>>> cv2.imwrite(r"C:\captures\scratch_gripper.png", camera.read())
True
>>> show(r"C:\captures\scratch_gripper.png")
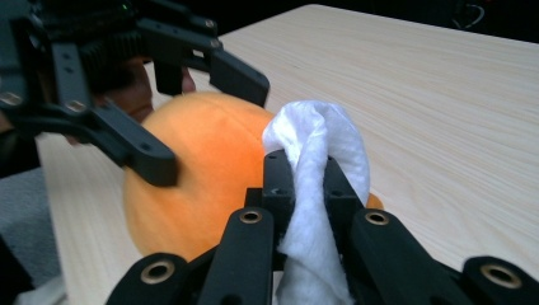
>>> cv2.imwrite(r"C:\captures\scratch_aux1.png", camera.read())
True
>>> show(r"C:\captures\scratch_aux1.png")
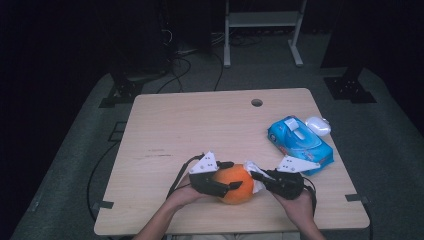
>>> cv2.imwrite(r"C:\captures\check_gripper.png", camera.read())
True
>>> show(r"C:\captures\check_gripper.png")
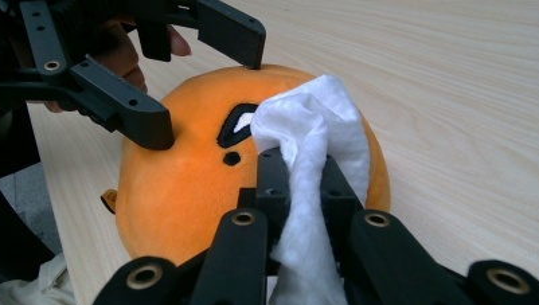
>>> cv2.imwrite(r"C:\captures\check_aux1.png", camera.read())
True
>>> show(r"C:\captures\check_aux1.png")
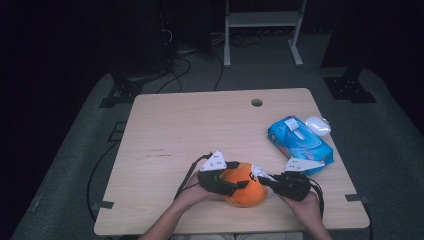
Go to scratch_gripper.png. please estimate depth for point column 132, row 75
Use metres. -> 0.176
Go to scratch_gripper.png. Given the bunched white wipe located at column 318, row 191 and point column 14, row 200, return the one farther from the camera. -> point column 14, row 200
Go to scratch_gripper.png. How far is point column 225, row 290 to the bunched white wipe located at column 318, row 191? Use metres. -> 0.041
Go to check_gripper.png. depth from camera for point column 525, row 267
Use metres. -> 0.138
